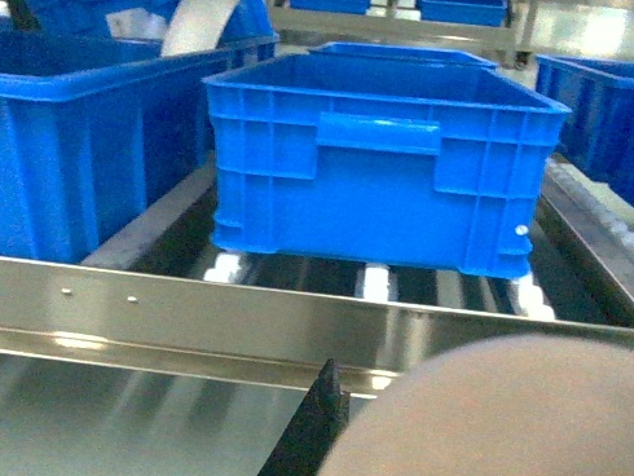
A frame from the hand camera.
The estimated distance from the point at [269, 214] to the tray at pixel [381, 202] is 106 mm.
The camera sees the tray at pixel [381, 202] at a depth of 485 mm.
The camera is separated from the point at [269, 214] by 501 mm.
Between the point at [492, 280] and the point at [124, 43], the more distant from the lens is the point at [124, 43].
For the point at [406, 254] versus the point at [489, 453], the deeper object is the point at [406, 254].
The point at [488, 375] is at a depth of 77 mm.
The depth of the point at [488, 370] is 78 mm.
